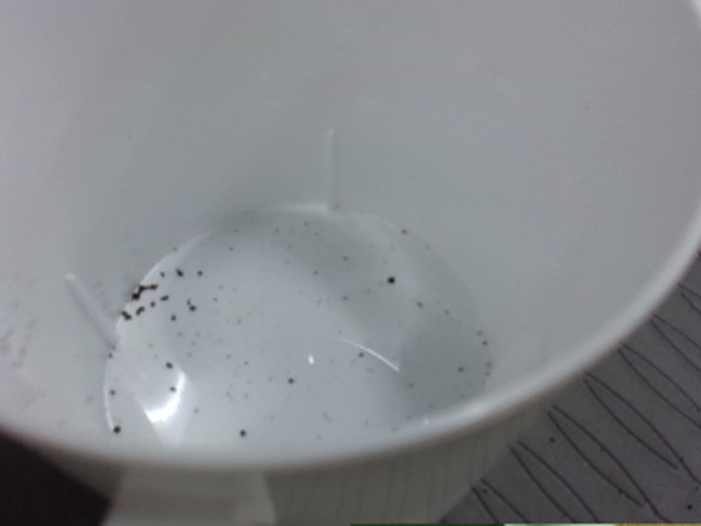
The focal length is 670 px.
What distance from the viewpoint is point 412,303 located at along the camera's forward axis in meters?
0.119

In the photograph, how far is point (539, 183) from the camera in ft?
0.297

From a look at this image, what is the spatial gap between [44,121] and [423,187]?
59mm

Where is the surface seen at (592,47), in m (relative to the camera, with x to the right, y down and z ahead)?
(0.025, -0.023, 0.073)

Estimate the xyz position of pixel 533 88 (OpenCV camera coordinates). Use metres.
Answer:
(0.022, -0.022, 0.084)

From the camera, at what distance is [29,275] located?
0.292 feet

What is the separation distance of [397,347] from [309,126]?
0.133ft

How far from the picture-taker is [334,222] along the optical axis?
0.416 feet

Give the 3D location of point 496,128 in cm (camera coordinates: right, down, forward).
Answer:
(1.9, -1.9, 9.5)

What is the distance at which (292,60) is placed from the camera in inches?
3.98

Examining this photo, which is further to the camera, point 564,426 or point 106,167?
point 564,426

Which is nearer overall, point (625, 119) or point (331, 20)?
point (625, 119)

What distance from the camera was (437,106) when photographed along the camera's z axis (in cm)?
10.1

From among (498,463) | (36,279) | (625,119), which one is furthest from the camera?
(498,463)

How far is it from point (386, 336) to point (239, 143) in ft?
0.135

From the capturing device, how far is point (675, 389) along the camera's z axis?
126 mm

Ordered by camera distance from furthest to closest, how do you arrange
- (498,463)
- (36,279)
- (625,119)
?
(498,463)
(36,279)
(625,119)

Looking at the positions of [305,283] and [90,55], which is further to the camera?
[305,283]

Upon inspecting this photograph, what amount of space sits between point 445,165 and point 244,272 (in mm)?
41

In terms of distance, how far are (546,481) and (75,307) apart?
0.270 feet

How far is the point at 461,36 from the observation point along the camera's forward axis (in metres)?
0.089

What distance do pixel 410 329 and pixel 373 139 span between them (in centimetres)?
3.3

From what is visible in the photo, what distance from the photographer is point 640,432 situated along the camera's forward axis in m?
0.121
